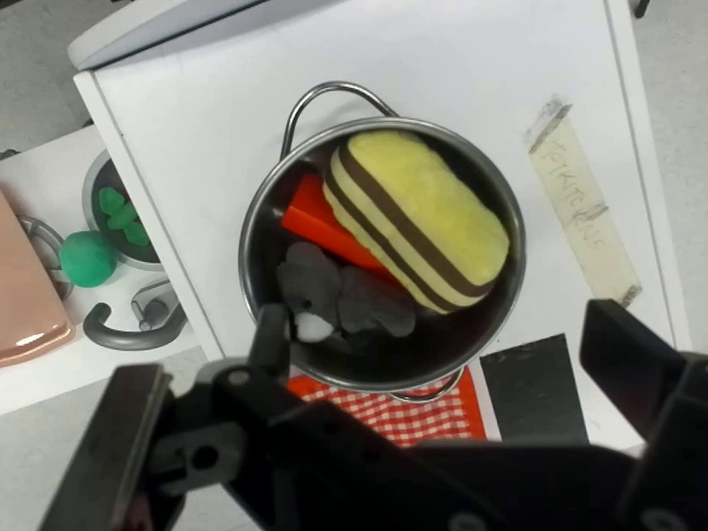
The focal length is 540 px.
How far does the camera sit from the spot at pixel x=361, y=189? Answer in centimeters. 22.4
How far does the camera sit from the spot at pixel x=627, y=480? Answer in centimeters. 7.8
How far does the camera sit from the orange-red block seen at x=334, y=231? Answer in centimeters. 25.1
